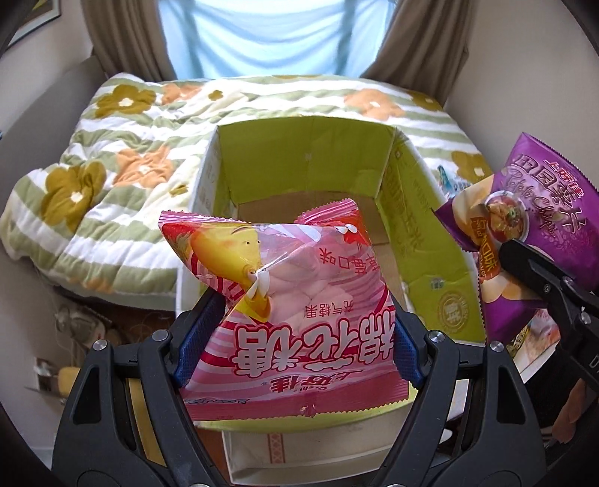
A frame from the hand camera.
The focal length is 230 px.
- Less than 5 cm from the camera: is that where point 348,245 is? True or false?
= false
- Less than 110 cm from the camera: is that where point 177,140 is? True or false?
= true
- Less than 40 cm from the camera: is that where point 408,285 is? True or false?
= true
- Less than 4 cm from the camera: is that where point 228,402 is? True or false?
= false
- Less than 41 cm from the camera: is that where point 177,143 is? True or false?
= false
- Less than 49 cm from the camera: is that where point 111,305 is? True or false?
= false
